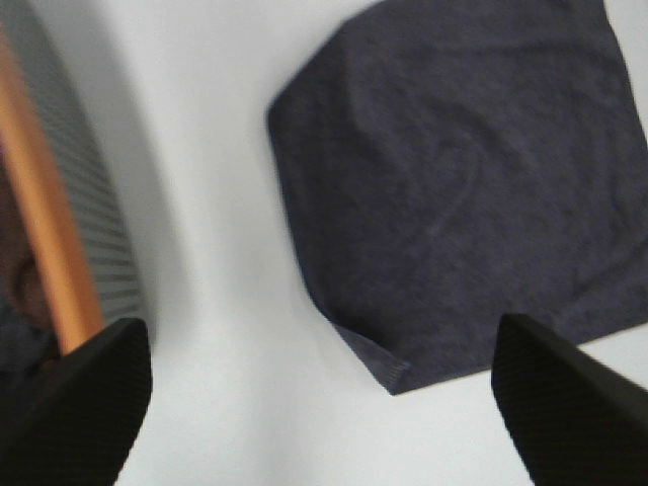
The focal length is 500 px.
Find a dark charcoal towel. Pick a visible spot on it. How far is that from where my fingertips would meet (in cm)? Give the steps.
Where the fingertips would meet: pixel (321, 352), depth ≈ 12.1 cm
Dark charcoal towel: pixel (460, 142), depth ≈ 44.1 cm
Ahead = object depth - fingertip depth = 44.1 - 12.1 = 32.0 cm
Right of the fingertips ≈ 12.1 cm
Down from the fingertips ≈ -10.1 cm
Total distance = √(ahead² + right² + down²) = √(32.0² + 12.1² + (-10.1)²) = 35.7 cm
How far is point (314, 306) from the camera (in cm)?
41.5
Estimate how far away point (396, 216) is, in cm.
42.9
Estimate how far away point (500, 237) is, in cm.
43.8
